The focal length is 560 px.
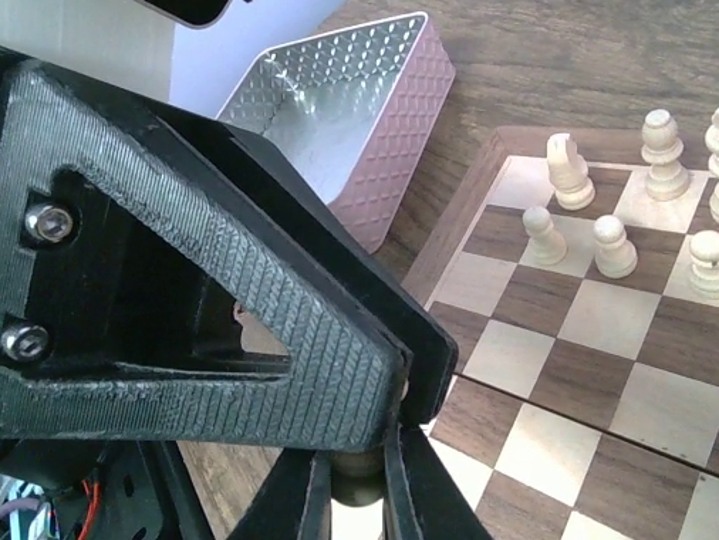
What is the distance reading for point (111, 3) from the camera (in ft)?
0.41

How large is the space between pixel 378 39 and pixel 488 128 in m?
0.12

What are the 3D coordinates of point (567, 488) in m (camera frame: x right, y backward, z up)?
(0.073, -0.195, -0.076)

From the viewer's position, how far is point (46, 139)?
0.09m

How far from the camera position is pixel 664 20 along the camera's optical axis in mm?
329

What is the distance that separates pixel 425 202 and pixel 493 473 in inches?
7.06

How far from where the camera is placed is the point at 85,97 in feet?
0.29

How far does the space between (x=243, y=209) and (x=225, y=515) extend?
25.4cm

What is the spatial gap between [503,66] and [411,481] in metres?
0.36

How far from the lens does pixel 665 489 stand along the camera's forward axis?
0.593 feet

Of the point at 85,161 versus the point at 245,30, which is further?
the point at 245,30

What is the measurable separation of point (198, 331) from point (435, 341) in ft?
0.19

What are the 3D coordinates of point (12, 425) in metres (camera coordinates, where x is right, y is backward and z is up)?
(-0.059, -0.092, -0.026)

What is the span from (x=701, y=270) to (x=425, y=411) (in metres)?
0.16

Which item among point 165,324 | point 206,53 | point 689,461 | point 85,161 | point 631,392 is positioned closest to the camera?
point 85,161

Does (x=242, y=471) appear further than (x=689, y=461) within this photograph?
Yes

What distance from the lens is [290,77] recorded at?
1.597ft

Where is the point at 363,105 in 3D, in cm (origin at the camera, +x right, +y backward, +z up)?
(0.3, -43.6, 13.0)

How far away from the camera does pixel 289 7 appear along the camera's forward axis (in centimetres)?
60.6

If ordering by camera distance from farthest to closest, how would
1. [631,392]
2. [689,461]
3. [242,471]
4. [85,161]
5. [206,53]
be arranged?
[206,53] > [242,471] > [631,392] > [689,461] > [85,161]

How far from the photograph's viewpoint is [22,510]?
37.3cm

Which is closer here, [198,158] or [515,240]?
[198,158]

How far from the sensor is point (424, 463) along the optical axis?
0.248ft
